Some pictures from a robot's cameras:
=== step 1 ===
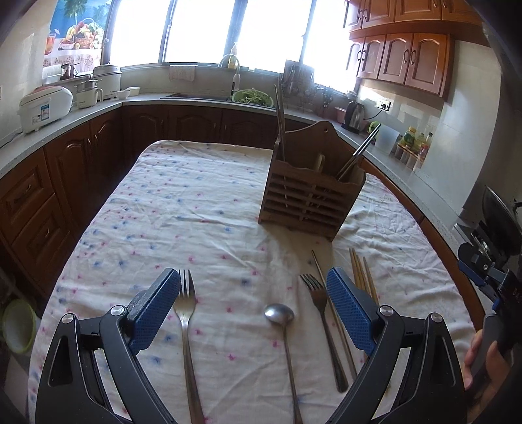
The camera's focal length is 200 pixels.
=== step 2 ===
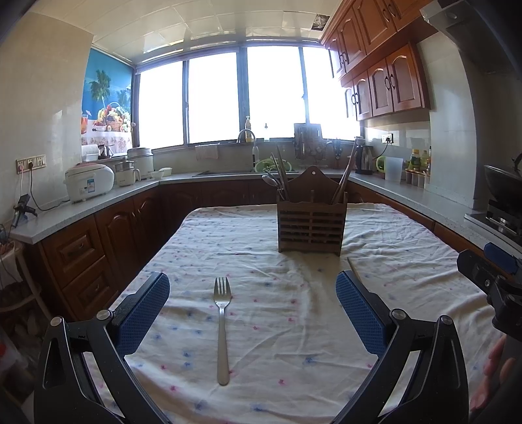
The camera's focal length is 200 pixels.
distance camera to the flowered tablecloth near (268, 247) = 46.4 centimetres
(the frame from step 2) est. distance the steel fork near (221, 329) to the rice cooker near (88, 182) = 120.7 centimetres
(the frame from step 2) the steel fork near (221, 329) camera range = 23.4 centimetres
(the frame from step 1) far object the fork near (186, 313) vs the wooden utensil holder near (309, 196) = the wooden utensil holder
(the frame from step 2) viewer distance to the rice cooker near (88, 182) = 91.3 centimetres
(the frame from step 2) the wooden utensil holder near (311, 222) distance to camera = 40.5 centimetres
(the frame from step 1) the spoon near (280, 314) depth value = 21.5 centimetres
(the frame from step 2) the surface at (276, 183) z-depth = 40.4 centimetres
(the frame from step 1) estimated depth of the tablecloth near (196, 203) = 35.8 centimetres
